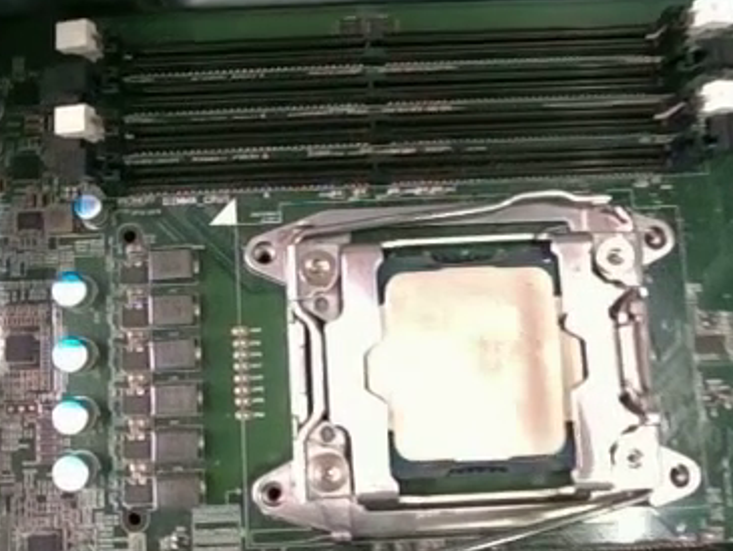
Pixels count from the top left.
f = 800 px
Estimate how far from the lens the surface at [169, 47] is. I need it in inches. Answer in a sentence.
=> The surface at [169, 47] is at a depth of 7.5 in.
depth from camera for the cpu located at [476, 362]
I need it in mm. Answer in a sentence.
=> Measured from the camera, the cpu located at [476, 362] is 182 mm away.
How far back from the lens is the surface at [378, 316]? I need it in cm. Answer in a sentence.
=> The z-distance from the camera to the surface at [378, 316] is 18.3 cm.
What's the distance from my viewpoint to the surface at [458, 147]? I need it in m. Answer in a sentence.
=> Measured from the camera, the surface at [458, 147] is 0.197 m away.
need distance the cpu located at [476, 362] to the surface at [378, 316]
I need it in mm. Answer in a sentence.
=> The Euclidean distance from the cpu located at [476, 362] to the surface at [378, 316] measures 24 mm.
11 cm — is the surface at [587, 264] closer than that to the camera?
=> nope
